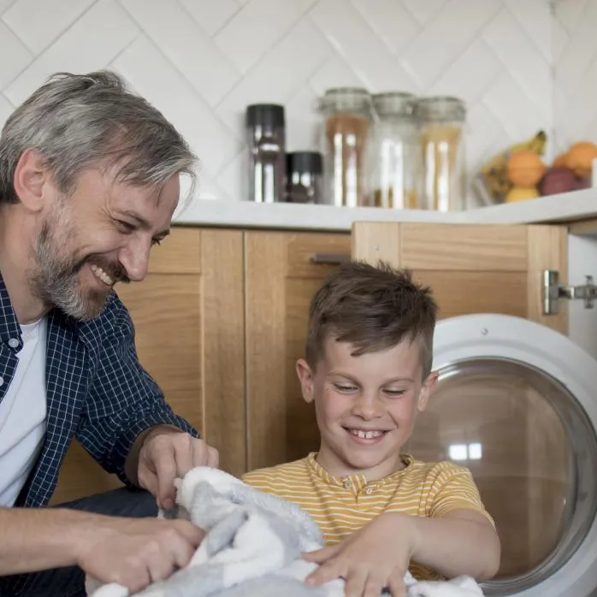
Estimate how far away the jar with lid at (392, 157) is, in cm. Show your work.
Edge pixels: (393, 92), (392, 209)
True span ~ 25.0 cm
Span in the image = sqrt((393 - 392)**2 + (209 - 92)**2) = 117 px
Focal length ~ 1250 px
Depth = focal length * true span / span in the image = 1250 * 25.0 / 117 = 267.1 cm
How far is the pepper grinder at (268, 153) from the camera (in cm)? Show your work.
Edge pixels: (265, 103), (267, 202)
True span ~ 20.2 cm
Span in the image = sqrt((267 - 265)**2 + (202 - 103)**2) = 99 px
Depth = focal length * true span / span in the image = 1250 * 20.2 / 99 = 255.1 cm
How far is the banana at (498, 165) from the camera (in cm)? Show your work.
Edge pixels: (543, 130), (488, 197)
True span ~ 19.0 cm
Span in the image = sqrt((543 - 488)**2 + (197 - 130)**2) = 87 px
Depth = focal length * true span / span in the image = 1250 * 19.0 / 87 = 273.0 cm
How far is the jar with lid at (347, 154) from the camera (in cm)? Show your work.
Edge pixels: (344, 87), (347, 206)
True span ~ 25.0 cm
Span in the image = sqrt((347 - 344)**2 + (206 - 87)**2) = 119 px
Depth = focal length * true span / span in the image = 1250 * 25.0 / 119 = 262.6 cm
